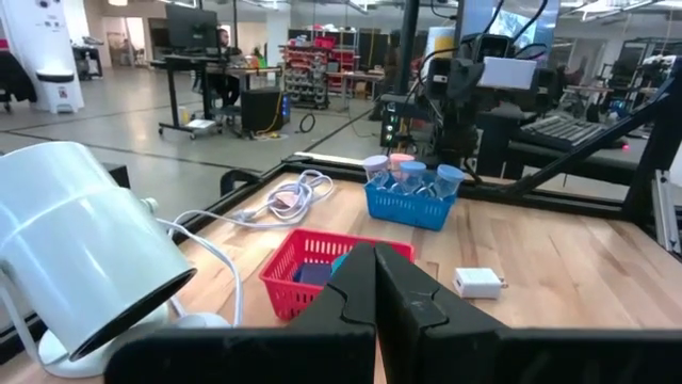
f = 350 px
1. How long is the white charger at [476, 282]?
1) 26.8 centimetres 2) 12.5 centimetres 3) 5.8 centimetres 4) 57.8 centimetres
3) 5.8 centimetres
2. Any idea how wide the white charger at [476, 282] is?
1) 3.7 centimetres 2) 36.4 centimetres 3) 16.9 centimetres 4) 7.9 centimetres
1) 3.7 centimetres
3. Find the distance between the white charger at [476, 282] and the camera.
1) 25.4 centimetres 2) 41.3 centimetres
2) 41.3 centimetres
